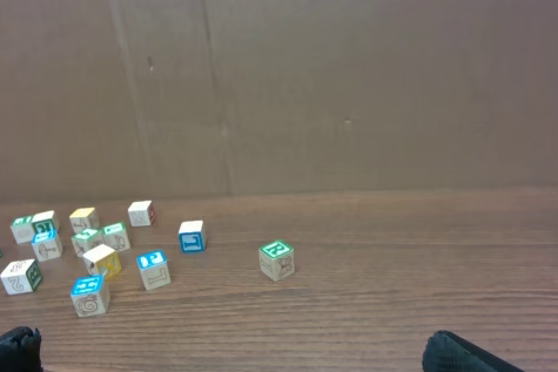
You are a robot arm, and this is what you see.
the green-faced cube at (276,252) along-axis offset from the fingertips (inches) = 11
the blue-faced cube at (91,295) along-axis offset from the fingertips (inches) = 10
the blue-faced cube at (91,295) sideways correction (inches) = left: 6
